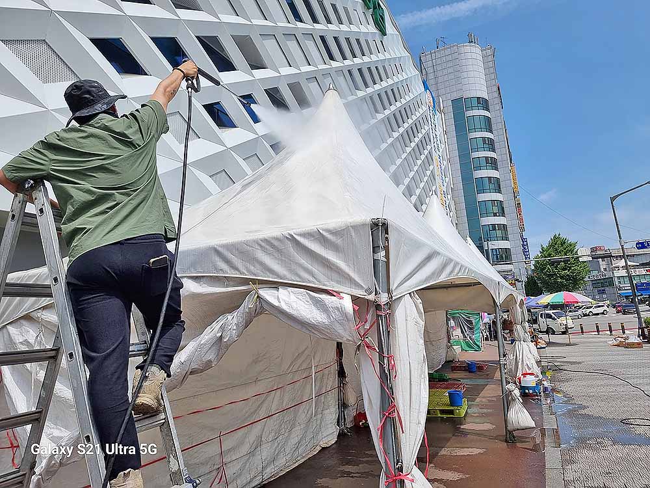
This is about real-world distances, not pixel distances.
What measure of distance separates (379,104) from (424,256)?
29064 mm

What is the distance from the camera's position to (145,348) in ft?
6.84

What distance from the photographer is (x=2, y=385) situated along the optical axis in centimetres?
405

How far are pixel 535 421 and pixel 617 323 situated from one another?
110 feet

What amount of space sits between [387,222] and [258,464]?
352 cm

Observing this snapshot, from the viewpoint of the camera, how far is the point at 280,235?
350cm

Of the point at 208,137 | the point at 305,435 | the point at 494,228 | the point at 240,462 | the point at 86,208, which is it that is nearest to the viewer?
the point at 86,208

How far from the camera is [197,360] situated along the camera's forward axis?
3.34 metres

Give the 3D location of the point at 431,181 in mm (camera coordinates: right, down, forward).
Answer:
(10301, -6043, 42312)

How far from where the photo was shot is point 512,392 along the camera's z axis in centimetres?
669

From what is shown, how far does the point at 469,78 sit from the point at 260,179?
64.2 m

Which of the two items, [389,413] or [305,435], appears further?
[305,435]

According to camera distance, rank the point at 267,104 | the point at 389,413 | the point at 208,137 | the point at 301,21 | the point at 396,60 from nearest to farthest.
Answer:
the point at 389,413 → the point at 208,137 → the point at 267,104 → the point at 301,21 → the point at 396,60

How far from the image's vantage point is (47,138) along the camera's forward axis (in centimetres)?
196

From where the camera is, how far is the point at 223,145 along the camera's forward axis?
40.3 ft

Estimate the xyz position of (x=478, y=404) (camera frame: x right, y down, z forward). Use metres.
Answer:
(3.40, 3.56, 9.75)

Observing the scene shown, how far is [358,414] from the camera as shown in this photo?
7.86 metres

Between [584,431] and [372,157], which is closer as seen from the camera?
[372,157]

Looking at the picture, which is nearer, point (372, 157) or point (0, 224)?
point (372, 157)

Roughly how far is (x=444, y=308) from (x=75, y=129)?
7.87 m

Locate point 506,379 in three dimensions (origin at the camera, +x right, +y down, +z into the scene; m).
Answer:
(2.84, 2.12, 6.88)

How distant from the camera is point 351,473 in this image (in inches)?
218

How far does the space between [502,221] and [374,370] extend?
59.8 m
